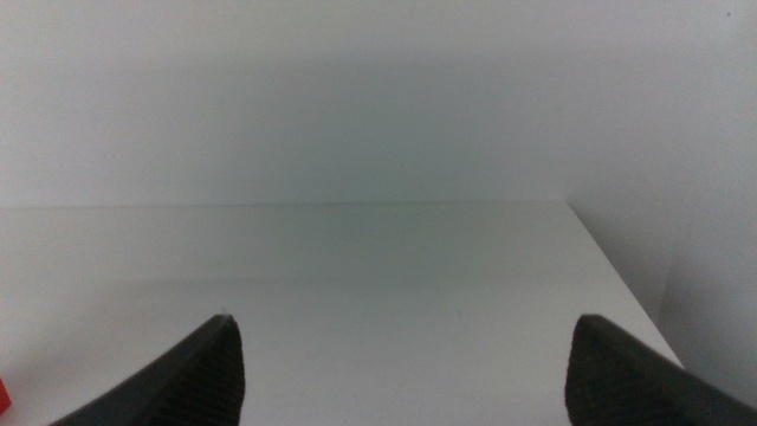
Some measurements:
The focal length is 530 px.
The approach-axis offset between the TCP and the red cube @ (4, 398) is 18.4 cm.
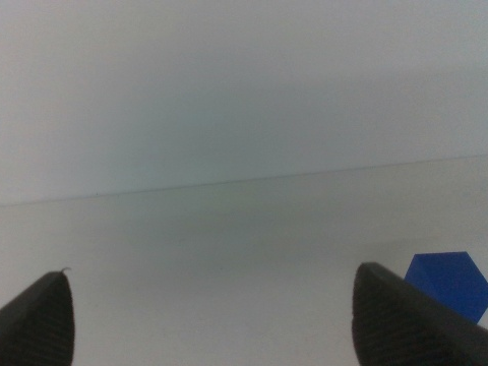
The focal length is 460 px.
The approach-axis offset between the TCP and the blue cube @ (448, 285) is 25.4 cm.
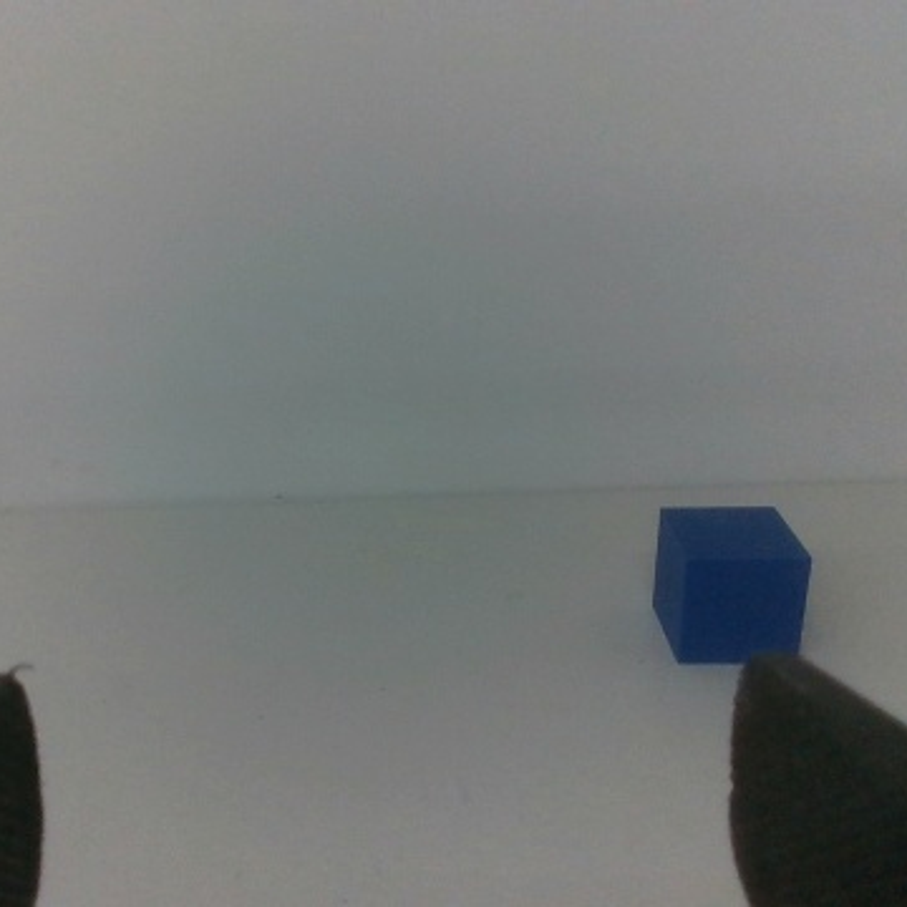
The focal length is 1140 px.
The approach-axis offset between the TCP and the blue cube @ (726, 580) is 31.3 cm.
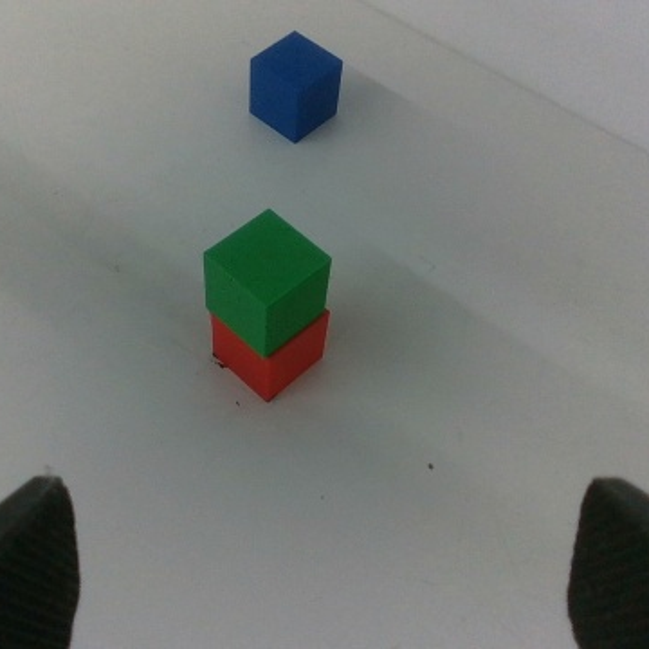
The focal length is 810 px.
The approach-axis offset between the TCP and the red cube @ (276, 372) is 34.1 cm.
